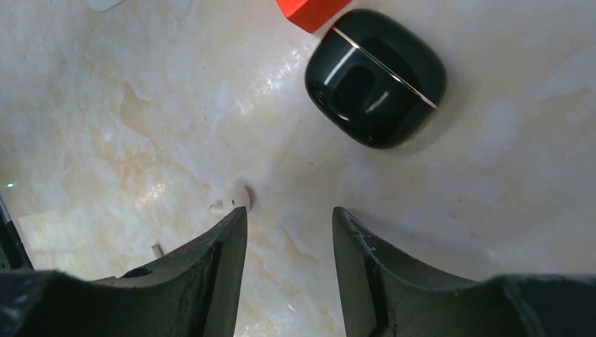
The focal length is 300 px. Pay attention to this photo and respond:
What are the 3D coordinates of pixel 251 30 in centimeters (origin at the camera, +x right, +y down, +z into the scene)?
(-2.4, -7.3, 15.8)

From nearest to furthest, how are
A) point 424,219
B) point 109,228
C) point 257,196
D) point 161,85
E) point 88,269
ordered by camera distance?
point 424,219, point 257,196, point 161,85, point 109,228, point 88,269

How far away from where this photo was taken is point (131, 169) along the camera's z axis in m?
0.220

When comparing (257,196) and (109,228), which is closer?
(257,196)

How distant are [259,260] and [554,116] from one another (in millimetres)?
154

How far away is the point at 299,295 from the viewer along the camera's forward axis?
0.559ft

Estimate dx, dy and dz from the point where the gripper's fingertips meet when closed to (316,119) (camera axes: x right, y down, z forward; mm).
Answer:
(13, -46, 1)

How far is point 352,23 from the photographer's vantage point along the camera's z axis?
115mm

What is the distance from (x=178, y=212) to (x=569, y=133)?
0.207 meters

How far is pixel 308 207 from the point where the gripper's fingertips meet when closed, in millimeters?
14

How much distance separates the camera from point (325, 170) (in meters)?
0.152

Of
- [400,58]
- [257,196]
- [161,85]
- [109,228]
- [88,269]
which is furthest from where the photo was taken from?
[88,269]

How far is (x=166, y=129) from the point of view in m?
0.198

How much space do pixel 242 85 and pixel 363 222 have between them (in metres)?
0.097

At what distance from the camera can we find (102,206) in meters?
0.245

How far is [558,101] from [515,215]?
45 mm

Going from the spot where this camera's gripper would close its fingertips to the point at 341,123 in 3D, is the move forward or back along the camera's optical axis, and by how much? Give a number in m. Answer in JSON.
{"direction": "back", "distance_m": 0.023}

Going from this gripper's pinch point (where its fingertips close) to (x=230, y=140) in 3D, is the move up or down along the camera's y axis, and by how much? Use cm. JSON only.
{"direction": "up", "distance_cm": 3.8}

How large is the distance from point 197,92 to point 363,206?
0.385 feet

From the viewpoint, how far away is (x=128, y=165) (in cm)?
22.1

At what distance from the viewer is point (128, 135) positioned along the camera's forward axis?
216 mm

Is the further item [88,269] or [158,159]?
[88,269]

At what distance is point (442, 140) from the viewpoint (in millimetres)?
126

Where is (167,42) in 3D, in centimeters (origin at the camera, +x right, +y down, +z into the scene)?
(-8.1, -7.9, 18.6)

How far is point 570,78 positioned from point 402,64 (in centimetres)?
5.8

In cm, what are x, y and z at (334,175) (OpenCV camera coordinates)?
(1.8, 0.3, 15.0)

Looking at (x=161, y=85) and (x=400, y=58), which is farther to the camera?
(x=161, y=85)
